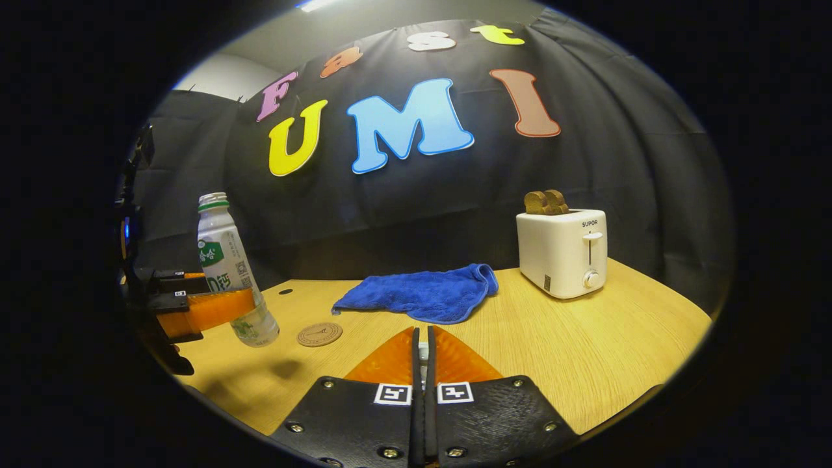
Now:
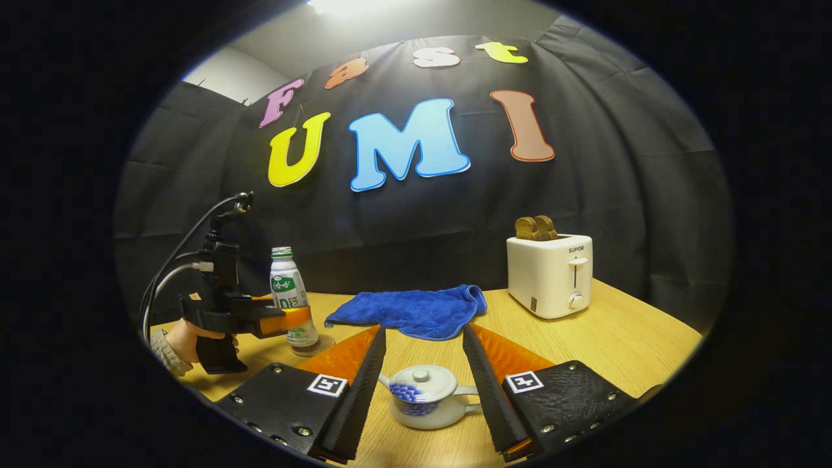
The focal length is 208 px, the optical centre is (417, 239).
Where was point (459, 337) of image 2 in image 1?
[470, 319]
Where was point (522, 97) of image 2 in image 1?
[522, 75]
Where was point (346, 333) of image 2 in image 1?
[355, 321]
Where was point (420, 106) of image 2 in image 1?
[418, 87]
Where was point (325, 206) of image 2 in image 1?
[328, 191]
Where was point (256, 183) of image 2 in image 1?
[257, 175]
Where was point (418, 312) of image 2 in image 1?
[427, 294]
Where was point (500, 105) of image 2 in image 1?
[501, 83]
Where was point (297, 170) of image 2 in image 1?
[297, 158]
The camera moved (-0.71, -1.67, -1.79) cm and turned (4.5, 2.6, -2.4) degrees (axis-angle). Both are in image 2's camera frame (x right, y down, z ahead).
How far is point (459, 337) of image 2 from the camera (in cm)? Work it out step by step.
In image 1: (470, 319)
Lens distortion: too large to triangulate
Depth ≈ 31.0 cm
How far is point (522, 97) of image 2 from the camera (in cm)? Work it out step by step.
In image 1: (522, 75)
Lens distortion: too large to triangulate
Depth ≈ 49.4 cm
